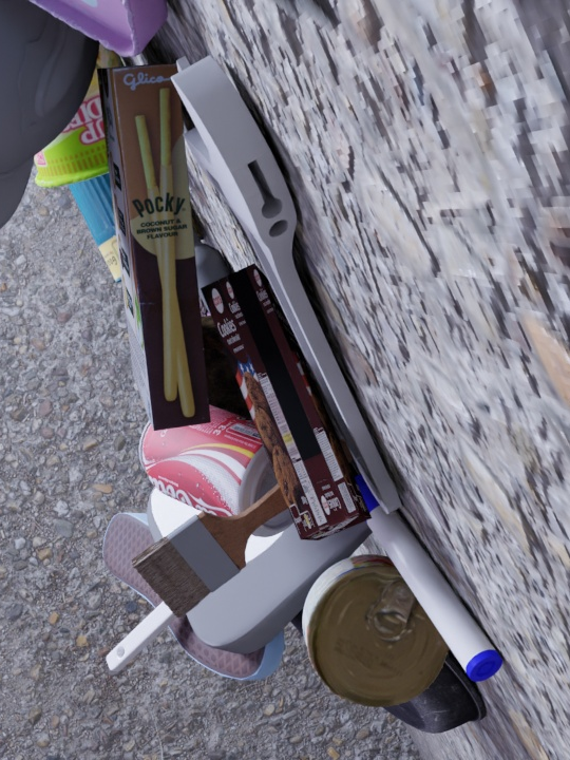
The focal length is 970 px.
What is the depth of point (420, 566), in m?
0.52
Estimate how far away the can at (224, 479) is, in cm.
59.7
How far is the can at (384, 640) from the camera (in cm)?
59.0
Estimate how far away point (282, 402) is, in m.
0.50
